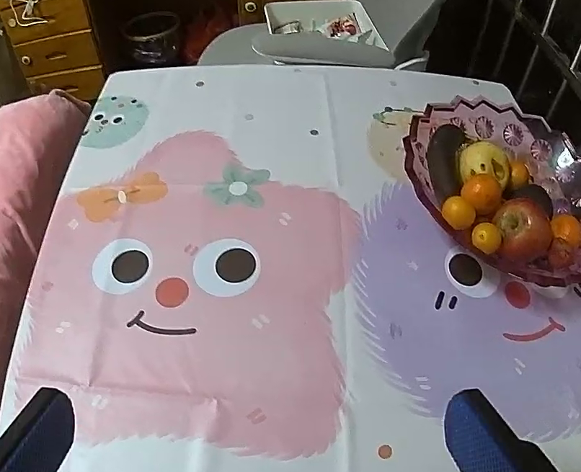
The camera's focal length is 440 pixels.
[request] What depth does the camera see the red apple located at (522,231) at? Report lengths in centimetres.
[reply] Its depth is about 39.9cm.
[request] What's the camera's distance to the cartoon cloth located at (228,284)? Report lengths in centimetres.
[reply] Roughly 43.6cm from the viewpoint.
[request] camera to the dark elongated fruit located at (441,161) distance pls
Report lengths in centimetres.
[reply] Close to 46.5cm.
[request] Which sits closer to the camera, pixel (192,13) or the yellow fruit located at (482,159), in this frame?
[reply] The yellow fruit located at (482,159) is nearer the lens.
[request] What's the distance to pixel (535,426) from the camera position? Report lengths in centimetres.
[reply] 35.4cm from the camera.
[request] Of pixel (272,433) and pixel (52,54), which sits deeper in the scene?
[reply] Pixel (52,54).
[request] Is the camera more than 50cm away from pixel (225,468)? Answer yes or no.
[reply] no
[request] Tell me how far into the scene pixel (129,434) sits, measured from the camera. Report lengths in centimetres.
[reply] 34.4cm or so.
